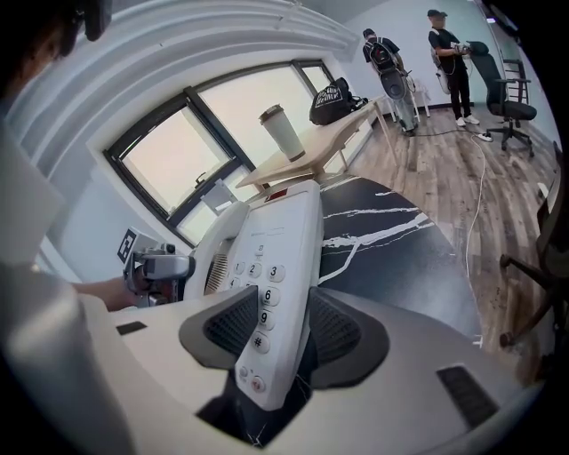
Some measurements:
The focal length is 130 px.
**Give the pixel coordinates of the keypad.**
(x=266, y=299)

**whats closer to the camera the surface at (x=179, y=227) or the surface at (x=328, y=179)**
The surface at (x=328, y=179)

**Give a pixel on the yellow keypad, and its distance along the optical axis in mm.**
No yellow keypad in view

